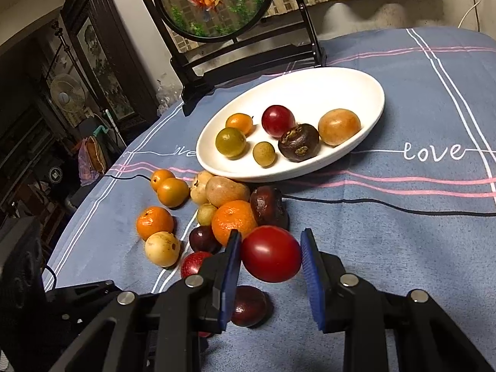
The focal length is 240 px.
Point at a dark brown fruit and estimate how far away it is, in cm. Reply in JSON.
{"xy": [298, 144], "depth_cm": 23.8}
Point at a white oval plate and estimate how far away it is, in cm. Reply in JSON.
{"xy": [311, 92], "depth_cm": 35.5}
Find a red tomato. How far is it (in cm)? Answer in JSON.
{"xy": [270, 251], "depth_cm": 10.4}
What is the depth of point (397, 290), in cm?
12.6
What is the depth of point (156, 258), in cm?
20.4
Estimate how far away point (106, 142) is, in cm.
168.6
